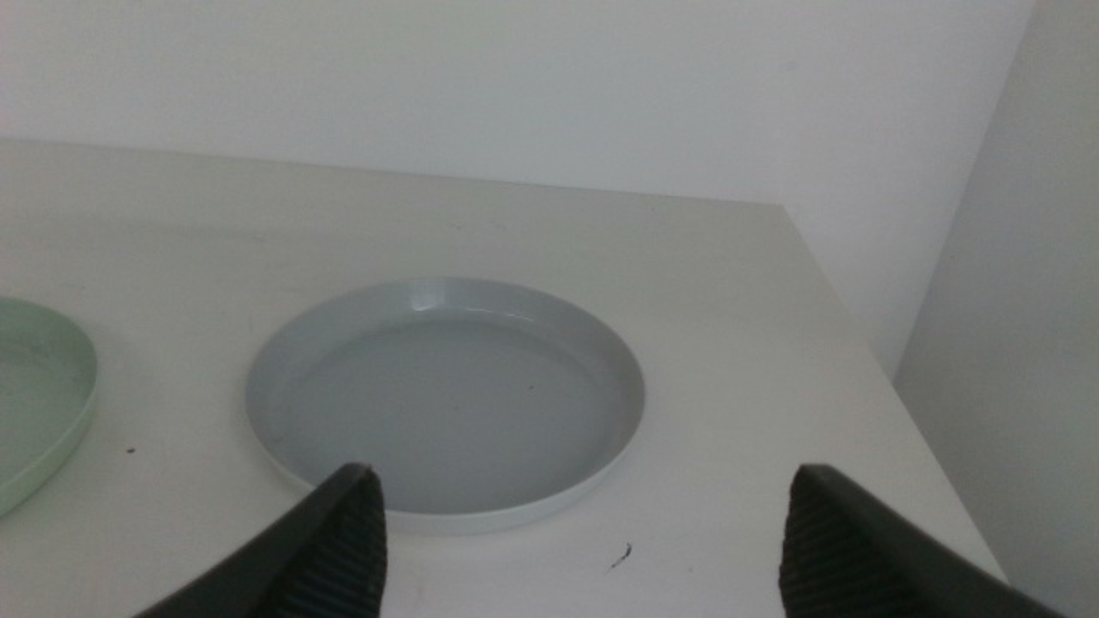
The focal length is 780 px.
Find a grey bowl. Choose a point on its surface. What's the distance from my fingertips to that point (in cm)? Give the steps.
Where the fingertips would meet: at (593, 514), depth ≈ 11.9 cm
Grey bowl: at (445, 395), depth ≈ 39.4 cm
Forward = object depth - fingertip depth = 39.4 - 11.9 = 27.5 cm
Right of the fingertips ≈ -6.0 cm
Down from the fingertips ≈ 1.3 cm
Distance = √(forward² + right² + down²) = √(27.5² + (-6.0)² + 1.3²) = 28.2 cm
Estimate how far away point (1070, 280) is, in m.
0.522
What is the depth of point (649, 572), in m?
0.310
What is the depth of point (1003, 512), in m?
0.578
